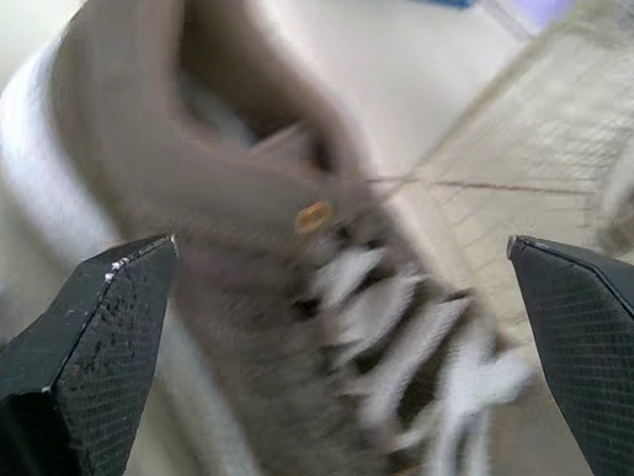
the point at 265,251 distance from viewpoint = 13cm
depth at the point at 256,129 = 16cm
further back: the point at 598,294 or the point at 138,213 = the point at 138,213
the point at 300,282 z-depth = 14cm
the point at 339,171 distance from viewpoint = 15cm
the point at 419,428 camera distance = 13cm
